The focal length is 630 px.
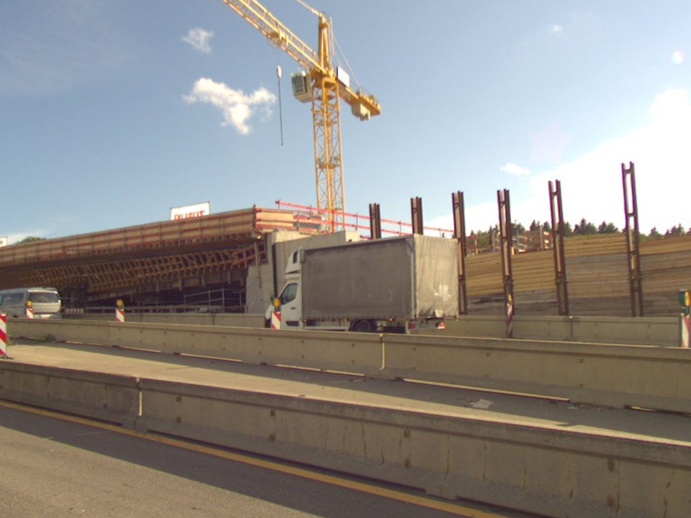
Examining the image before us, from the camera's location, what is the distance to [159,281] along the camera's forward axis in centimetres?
4050

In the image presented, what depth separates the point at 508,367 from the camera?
9.54 metres

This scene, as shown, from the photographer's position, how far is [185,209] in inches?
1427

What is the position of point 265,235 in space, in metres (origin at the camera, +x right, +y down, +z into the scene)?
(-4.29, -1.20, 33.64)

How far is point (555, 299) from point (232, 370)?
48.6ft

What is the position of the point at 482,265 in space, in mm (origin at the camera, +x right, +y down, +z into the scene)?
(4172, 204, 19669)

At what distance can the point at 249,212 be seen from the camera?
33.1 m

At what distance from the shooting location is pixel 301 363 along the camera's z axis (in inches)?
512

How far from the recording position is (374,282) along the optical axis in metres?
19.7

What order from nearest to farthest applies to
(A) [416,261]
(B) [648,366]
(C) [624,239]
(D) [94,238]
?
(B) [648,366]
(A) [416,261]
(C) [624,239]
(D) [94,238]

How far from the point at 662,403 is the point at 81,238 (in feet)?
134

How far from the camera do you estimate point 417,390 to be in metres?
10.1

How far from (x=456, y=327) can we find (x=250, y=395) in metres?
10.6

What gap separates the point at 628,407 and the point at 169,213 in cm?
3265

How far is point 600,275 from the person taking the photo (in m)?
23.2

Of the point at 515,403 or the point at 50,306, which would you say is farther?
the point at 50,306

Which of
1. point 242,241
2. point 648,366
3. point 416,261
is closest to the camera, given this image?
point 648,366

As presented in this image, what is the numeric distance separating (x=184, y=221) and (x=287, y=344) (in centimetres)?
2432

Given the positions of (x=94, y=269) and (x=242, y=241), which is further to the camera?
(x=94, y=269)

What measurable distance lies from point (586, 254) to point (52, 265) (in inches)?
1466

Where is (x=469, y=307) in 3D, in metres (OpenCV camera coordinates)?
(3.63, 1.40, 18.86)

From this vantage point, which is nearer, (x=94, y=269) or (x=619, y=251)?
(x=619, y=251)

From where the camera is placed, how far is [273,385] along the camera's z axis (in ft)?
35.3
